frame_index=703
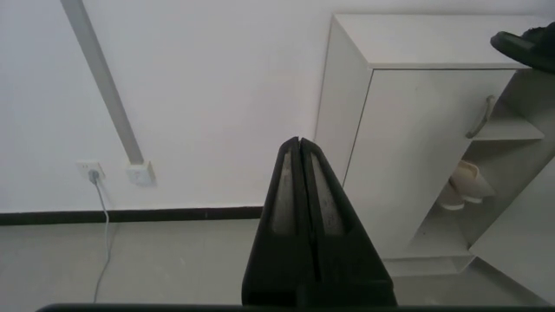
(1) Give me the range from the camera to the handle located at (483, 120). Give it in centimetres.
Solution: 56.6 centimetres
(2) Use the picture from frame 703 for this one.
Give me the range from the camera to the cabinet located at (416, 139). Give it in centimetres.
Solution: 59.8 centimetres
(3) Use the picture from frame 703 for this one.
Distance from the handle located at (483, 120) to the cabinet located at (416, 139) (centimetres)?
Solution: 13.0 centimetres
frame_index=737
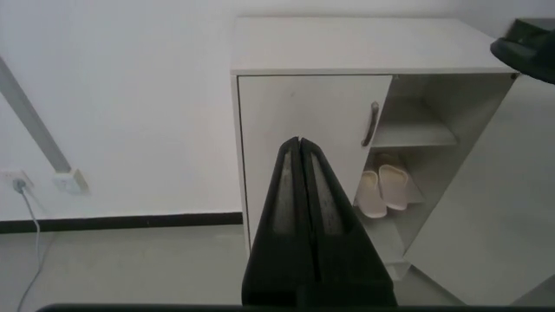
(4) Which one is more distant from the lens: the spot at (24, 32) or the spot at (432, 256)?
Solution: the spot at (432, 256)
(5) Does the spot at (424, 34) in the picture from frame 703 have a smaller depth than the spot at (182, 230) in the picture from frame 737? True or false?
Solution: true
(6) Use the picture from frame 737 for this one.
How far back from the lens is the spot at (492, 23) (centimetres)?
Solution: 76.4 centimetres
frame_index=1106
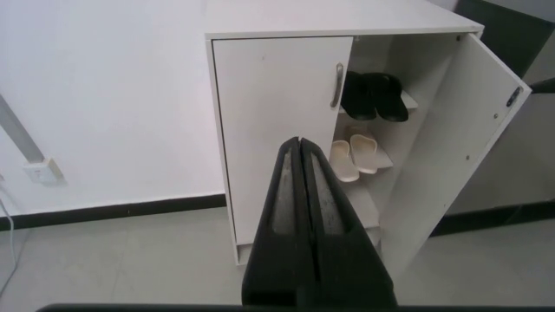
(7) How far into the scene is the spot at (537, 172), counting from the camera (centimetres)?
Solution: 101.8 centimetres
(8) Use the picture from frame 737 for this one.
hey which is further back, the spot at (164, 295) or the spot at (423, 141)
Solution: the spot at (164, 295)
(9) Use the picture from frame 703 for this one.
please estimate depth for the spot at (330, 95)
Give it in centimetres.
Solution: 75.5 centimetres
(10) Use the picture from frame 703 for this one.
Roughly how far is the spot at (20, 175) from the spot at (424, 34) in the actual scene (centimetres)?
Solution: 136.0 centimetres
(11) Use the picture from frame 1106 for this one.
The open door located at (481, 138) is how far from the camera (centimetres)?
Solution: 60.3 centimetres
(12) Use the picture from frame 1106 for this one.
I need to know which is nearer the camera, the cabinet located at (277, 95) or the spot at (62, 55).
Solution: the cabinet located at (277, 95)
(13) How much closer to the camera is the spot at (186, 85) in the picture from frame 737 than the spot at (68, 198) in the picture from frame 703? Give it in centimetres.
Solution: 31.7 centimetres
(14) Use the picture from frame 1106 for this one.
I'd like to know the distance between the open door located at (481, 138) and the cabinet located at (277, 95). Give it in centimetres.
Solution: 44.6 centimetres
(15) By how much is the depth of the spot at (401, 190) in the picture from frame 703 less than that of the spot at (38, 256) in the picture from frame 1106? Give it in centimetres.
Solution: 35.9 centimetres
